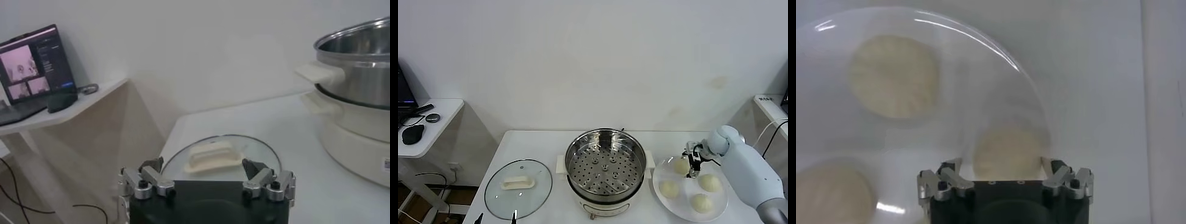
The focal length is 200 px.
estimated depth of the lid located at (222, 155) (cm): 43.3
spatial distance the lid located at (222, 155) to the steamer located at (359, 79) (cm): 27.0
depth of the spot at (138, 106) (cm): 84.1
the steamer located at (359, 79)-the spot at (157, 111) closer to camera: steamer located at (359, 79)
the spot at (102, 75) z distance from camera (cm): 81.2
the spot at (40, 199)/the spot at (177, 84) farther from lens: spot at (40, 199)
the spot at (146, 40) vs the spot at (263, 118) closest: spot at (263, 118)
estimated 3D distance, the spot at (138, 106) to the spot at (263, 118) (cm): 50.4
